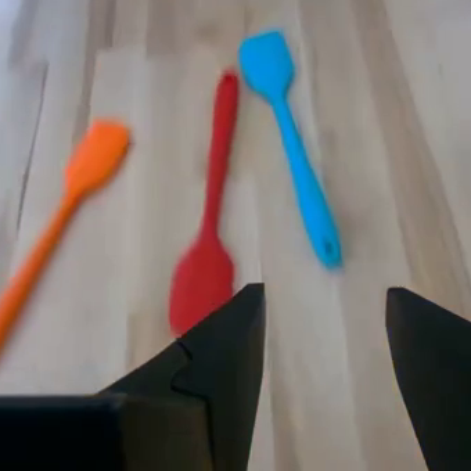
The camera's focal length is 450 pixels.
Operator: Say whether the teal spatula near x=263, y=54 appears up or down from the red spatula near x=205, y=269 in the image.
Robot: up
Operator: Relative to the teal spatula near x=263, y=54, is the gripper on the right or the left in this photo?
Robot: right
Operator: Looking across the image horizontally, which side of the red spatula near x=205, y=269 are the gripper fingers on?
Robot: right
